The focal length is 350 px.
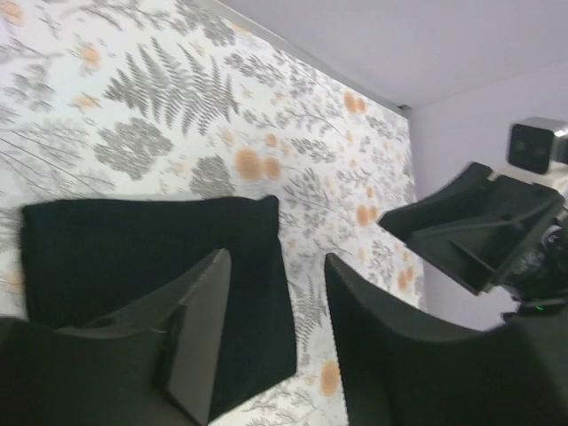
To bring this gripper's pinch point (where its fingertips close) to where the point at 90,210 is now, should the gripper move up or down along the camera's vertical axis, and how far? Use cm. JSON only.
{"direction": "up", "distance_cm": 2.2}

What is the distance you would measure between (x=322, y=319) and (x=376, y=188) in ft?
0.925

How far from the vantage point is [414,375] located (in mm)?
51

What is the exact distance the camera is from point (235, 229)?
372 mm

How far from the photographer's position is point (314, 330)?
1.551ft

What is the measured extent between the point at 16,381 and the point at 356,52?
62.0 cm

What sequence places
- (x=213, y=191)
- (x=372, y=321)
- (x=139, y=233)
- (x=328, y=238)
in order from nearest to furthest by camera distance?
(x=372, y=321), (x=139, y=233), (x=213, y=191), (x=328, y=238)

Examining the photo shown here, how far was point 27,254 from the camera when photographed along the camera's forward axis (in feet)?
0.815

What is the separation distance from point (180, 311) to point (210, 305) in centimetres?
3.0

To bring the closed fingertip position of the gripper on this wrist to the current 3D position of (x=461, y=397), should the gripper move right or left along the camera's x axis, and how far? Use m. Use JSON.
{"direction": "right", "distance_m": 0.025}

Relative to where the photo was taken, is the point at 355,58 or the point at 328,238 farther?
the point at 355,58

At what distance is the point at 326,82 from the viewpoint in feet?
1.859

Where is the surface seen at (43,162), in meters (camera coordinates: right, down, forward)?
(-0.179, -0.041, 0.263)

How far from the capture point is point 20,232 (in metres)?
0.248

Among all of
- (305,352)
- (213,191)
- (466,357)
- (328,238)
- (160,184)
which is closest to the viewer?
(466,357)

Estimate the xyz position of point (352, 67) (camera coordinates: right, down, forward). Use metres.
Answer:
(0.133, -0.263, 0.609)

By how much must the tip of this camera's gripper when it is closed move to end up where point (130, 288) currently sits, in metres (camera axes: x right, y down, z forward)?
(-0.122, 0.043, 0.143)

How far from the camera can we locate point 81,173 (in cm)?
28.2

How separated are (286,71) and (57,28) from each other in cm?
29.2

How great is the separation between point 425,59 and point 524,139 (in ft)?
1.185

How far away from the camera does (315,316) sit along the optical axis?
0.478 m

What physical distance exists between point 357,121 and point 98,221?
1.586ft

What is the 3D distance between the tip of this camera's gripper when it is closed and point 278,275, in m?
0.277

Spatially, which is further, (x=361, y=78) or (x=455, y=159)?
(x=455, y=159)

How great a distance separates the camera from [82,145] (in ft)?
0.937

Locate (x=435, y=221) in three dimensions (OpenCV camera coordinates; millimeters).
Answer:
(139, 5, 305)
